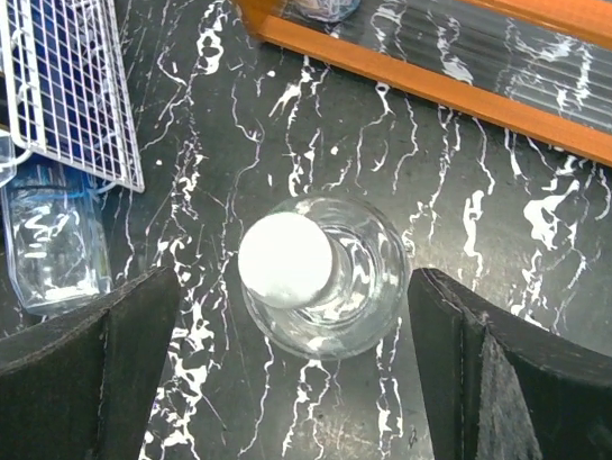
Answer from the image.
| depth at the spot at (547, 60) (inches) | 15.2 |
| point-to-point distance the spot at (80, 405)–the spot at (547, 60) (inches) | 16.5 |
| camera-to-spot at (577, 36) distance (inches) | 9.3 |
